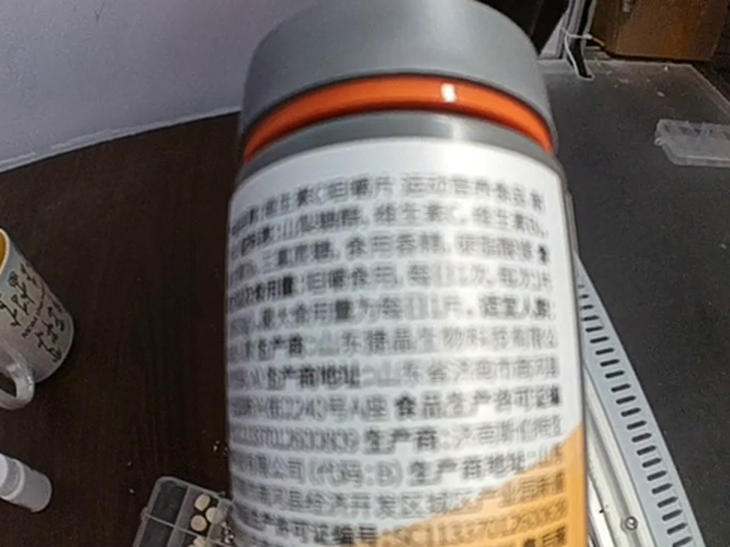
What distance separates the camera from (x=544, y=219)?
5.8 centimetres

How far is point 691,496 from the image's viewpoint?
0.965 ft

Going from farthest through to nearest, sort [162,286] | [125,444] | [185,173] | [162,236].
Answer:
[185,173]
[162,236]
[162,286]
[125,444]

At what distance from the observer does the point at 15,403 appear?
0.328 meters

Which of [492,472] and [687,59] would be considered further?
[687,59]

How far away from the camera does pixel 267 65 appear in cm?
6.6

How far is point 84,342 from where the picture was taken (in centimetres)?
41.1

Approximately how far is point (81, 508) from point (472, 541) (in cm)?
39.0

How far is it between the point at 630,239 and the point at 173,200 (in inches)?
18.59

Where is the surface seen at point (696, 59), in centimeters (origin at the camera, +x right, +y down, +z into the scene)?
(55.2, -37.1, 67.3)

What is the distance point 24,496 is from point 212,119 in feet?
1.558

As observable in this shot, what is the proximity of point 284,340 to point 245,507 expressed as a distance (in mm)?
22

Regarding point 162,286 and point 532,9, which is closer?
point 532,9

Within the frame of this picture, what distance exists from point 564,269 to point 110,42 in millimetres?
683

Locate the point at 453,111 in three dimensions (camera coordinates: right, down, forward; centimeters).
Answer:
(1.0, -1.9, 5.7)

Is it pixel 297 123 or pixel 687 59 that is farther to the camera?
pixel 687 59

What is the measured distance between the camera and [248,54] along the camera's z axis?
2.016 feet

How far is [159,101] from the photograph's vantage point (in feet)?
2.095

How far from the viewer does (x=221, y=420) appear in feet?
1.194

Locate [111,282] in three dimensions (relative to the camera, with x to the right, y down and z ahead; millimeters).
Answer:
(-247, 7, 451)

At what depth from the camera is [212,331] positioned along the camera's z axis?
41.2 centimetres

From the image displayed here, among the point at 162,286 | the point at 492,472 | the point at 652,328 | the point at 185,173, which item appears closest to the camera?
the point at 492,472

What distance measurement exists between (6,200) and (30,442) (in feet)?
1.173
